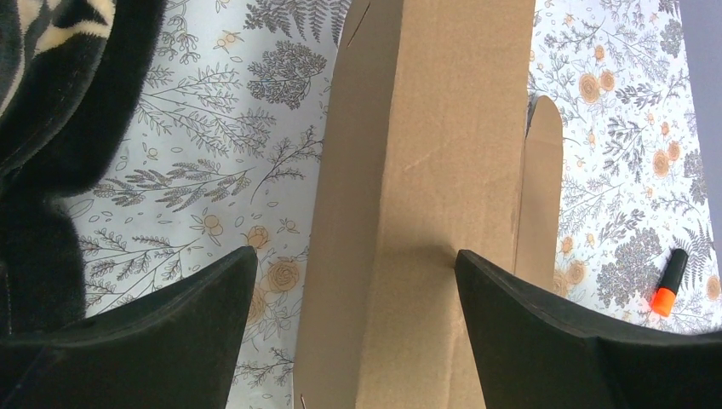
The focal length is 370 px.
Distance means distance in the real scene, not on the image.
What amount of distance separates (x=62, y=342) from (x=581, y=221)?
528 mm

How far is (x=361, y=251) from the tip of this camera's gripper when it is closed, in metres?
0.007

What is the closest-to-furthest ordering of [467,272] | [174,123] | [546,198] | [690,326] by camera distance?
[467,272] → [174,123] → [546,198] → [690,326]

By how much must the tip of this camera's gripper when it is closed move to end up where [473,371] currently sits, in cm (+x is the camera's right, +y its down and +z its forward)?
(4.9, 5.0, 0.4)

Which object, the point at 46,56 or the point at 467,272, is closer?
the point at 467,272

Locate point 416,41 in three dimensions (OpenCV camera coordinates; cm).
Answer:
(2.2, -6.7, 14.7)

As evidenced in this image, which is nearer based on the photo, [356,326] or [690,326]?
[356,326]

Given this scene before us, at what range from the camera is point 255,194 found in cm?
30.6

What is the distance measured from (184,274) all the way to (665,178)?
0.656 m

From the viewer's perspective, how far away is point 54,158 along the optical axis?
23.7 cm

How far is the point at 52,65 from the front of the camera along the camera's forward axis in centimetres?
22.7

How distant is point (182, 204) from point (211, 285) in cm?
20.6

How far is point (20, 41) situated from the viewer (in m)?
0.193

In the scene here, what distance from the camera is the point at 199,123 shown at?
0.949 ft

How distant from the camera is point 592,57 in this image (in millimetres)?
483

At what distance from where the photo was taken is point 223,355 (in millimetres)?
113

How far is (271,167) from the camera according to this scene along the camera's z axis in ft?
1.022

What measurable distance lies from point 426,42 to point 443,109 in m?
0.028

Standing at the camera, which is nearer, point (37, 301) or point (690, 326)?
point (37, 301)

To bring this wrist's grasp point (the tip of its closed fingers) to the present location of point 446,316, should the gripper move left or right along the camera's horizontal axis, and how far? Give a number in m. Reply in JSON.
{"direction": "right", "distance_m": 0.036}

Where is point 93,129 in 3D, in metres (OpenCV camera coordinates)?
(-0.187, -0.055, 0.251)

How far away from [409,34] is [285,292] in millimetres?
236

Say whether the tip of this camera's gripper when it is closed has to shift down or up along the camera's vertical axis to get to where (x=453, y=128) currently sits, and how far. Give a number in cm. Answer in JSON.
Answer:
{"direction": "up", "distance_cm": 5.2}

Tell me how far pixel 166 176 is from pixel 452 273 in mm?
233

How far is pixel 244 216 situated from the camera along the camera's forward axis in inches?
11.88

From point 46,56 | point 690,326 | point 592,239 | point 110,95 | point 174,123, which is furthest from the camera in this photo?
point 690,326

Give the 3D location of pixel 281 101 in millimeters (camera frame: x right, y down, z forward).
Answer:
(-70, -92, 316)
